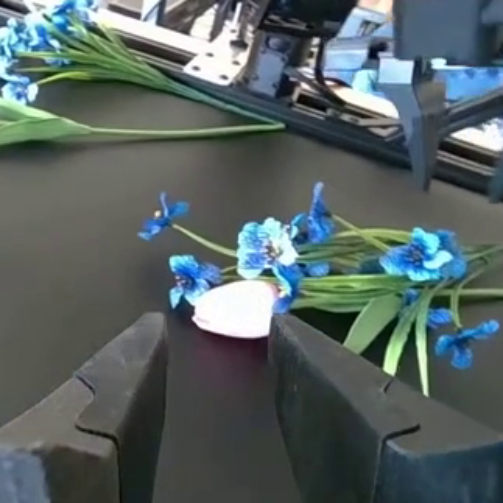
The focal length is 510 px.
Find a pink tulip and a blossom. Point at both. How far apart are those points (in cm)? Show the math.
Pink tulip: pixel (234, 304), depth ≈ 26.2 cm
Blossom: pixel (196, 276), depth ≈ 28.0 cm
Difference in the image plane ≈ 2.3 cm
Depth difference = 28.0 - 26.2 = 1.8 cm
Distance = sqrt(difference in the image plane^2 + depth difference^2) = sqrt(2.3^2 + 1.8^2) = 2.9 cm
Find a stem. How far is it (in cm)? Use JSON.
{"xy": [214, 246], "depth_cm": 33.3}
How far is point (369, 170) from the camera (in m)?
0.472
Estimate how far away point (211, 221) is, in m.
0.356
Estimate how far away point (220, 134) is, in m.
0.464
